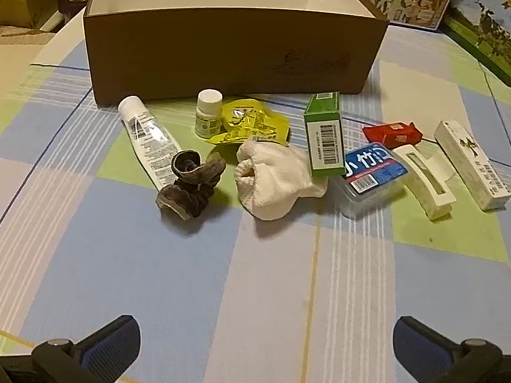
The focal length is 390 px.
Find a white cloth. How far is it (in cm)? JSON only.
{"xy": [271, 172], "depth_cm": 31.9}
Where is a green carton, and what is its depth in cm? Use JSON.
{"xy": [324, 128], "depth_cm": 31.1}
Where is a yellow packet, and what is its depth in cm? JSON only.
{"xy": [245, 119], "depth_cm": 39.6}
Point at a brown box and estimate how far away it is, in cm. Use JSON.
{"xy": [176, 22], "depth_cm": 34.8}
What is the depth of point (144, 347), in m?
0.27
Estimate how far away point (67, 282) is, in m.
0.28
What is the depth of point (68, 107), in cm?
40.5
